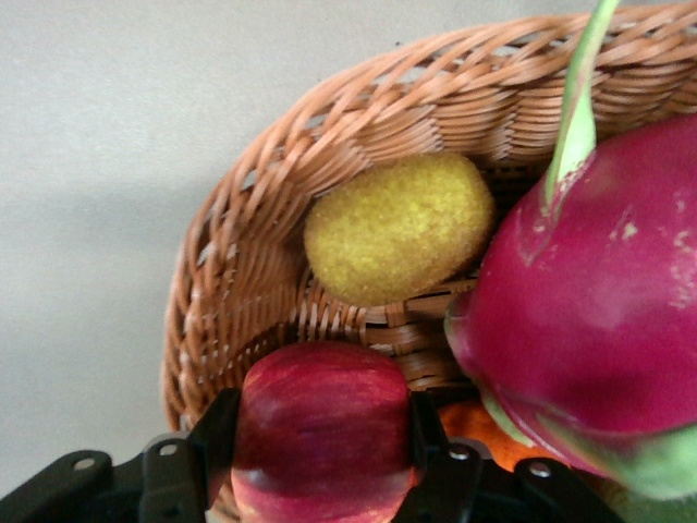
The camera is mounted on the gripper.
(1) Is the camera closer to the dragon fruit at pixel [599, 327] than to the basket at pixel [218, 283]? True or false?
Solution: true
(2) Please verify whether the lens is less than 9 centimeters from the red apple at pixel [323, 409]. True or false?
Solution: false
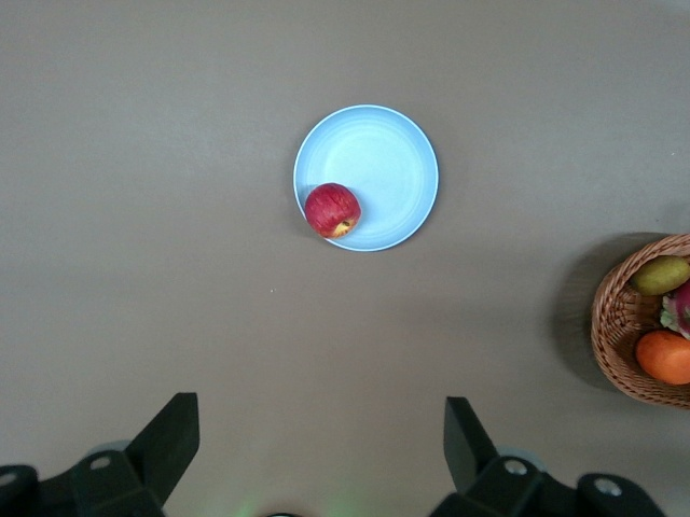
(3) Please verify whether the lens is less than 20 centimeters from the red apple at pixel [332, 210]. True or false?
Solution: false
